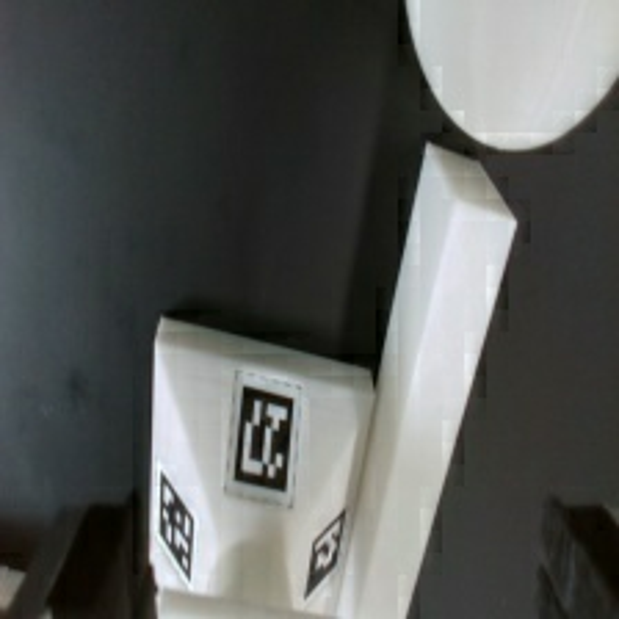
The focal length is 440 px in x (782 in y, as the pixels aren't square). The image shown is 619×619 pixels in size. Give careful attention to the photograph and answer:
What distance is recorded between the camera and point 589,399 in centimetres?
19.4

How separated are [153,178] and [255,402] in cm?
5.9

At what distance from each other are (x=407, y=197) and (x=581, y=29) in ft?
0.223

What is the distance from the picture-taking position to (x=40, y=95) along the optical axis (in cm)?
14.4

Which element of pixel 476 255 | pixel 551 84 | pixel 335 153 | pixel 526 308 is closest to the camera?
pixel 551 84

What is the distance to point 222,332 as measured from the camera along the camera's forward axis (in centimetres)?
17.3

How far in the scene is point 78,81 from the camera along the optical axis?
5.65 inches

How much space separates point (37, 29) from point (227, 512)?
112 mm

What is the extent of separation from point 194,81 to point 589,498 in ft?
0.681

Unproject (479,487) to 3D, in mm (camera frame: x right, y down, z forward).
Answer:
(77, 48, 205)

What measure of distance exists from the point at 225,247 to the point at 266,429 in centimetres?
4.3

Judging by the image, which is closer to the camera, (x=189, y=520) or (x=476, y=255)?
(x=476, y=255)

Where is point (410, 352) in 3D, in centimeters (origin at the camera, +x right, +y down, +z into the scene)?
(3.3, 0.9, 15.1)

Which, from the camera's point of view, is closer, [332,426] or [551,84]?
[551,84]

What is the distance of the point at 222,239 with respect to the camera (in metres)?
0.162

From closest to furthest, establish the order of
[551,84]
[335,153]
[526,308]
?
[551,84]
[335,153]
[526,308]

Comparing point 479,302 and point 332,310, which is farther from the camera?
point 332,310

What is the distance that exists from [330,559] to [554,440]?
4.18 inches

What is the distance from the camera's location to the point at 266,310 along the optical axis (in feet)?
0.563

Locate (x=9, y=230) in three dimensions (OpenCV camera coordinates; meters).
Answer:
(-0.109, -0.015, 0.156)

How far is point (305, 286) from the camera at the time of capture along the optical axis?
16.9 cm

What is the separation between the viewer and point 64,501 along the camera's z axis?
192mm

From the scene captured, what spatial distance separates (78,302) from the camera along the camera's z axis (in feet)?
0.544
